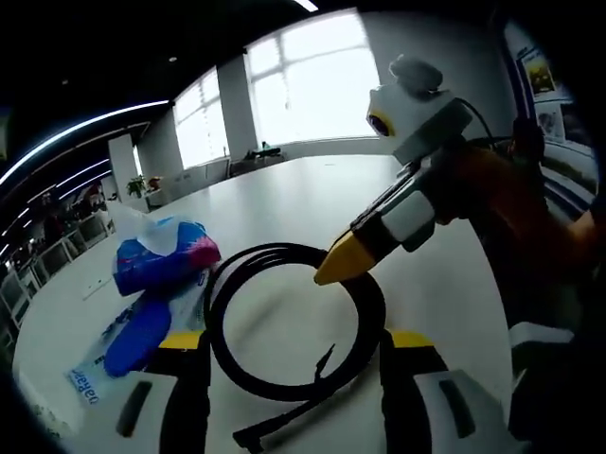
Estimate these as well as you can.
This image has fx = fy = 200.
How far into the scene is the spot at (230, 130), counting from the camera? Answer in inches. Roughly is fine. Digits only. 99
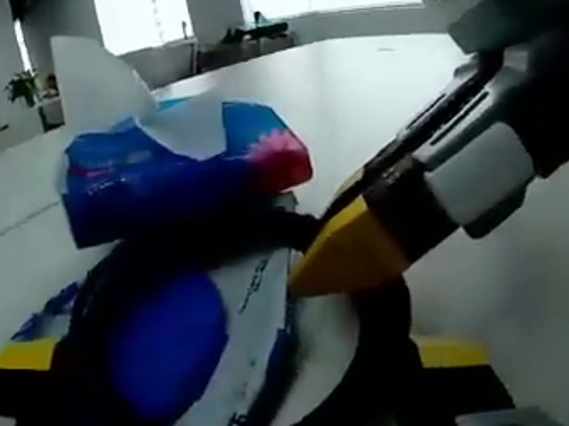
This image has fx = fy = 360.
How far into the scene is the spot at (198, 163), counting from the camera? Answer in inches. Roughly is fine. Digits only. 7
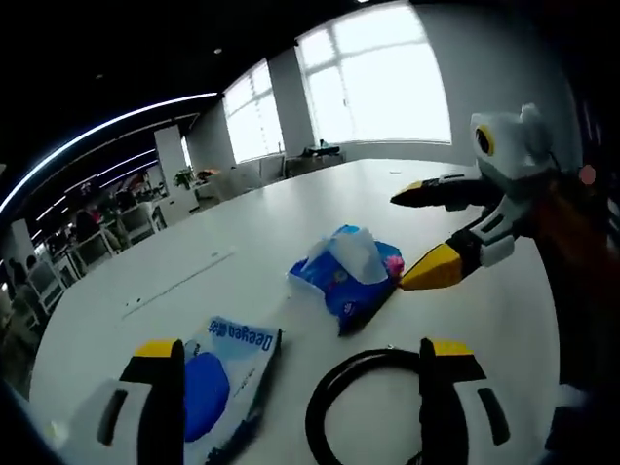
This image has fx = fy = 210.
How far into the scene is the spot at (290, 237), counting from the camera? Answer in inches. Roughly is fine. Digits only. 17
